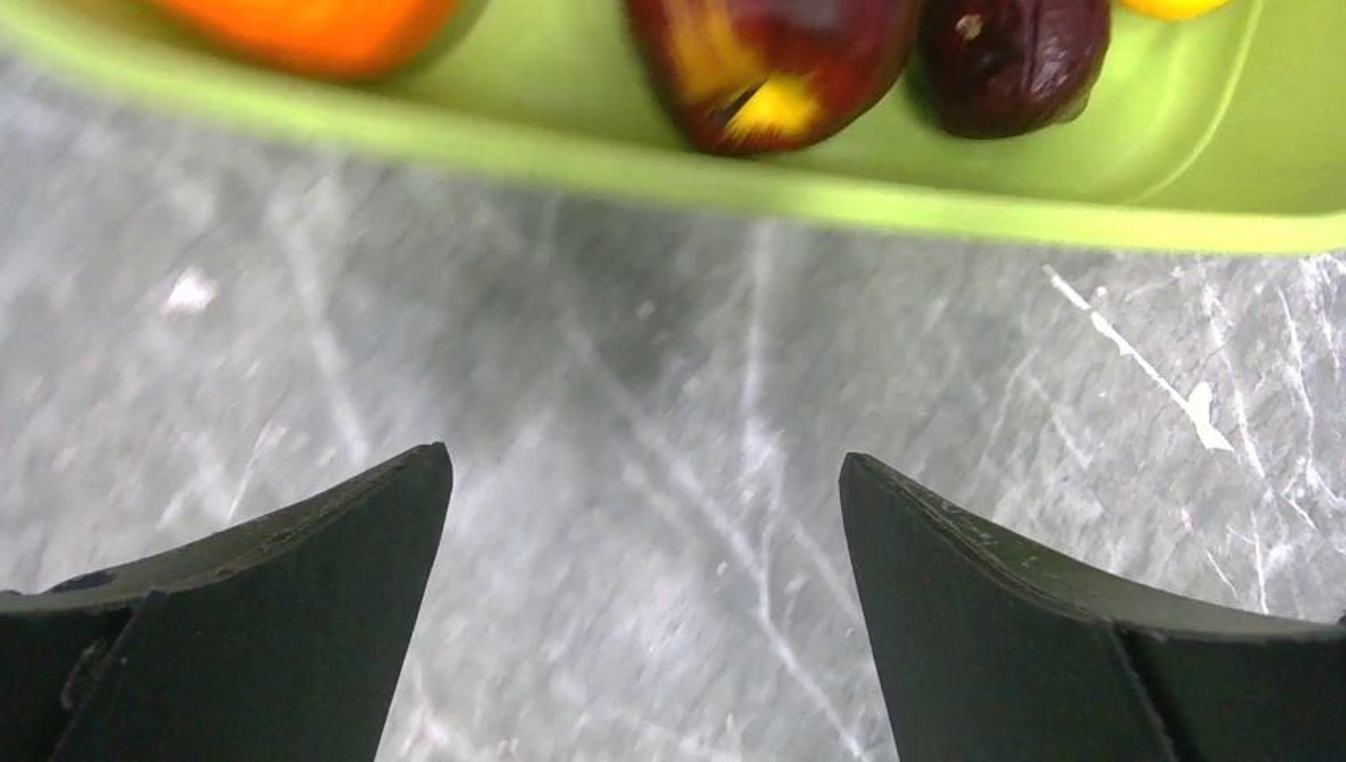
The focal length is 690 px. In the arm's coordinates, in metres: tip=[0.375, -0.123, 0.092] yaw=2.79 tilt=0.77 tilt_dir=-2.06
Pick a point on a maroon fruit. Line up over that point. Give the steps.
Maroon fruit: pixel (1011, 54)
Where the gripper would land: (620, 406)
Offset right in the image ≈ 0.098 m
Offset up in the image ≈ 0.101 m
Image right, in the arm's axes = (cos(yaw), sin(yaw)) = (cos(2.79), sin(2.79)) = (-0.939, 0.344)
Image up, in the arm's axes = (-sin(yaw), cos(yaw)) = (-0.344, -0.939)
Move = offset right · image right + offset up · image up = 0.098 · (-0.939, 0.344) + 0.101 · (-0.344, -0.939) = (-0.127, -0.061) m
Target = tip + move = (0.375, -0.123) + (-0.127, -0.061) = (0.248, -0.184) m
Distance to move = √((-0.127)² + (-0.061)²) = 0.141 m
Lined up already (within 0.02 m)? 0.141 ≥ 0.02, so no
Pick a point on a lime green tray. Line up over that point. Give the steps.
Lime green tray: pixel (1199, 159)
Where the gripper would land: (620, 406)
Offset right in the image ≈ 0.174 m
Offset up in the image ≈ 0.081 m
Image right, in the arm's axes = (cos(yaw), sin(yaw)) = (cos(2.79), sin(2.79)) = (-0.939, 0.344)
Image up, in the arm's axes = (-sin(yaw), cos(yaw)) = (-0.344, -0.939)
Move = offset right · image right + offset up · image up = 0.174 · (-0.939, 0.344) + 0.081 · (-0.344, -0.939) = (-0.191, -0.016) m
Target = tip + move = (0.375, -0.123) + (-0.191, -0.016) = (0.184, -0.139) m
Distance to move = √((-0.191)² + (-0.016)²) = 0.192 m
Lined up already (within 0.02 m)? 0.192 ≥ 0.02, so no
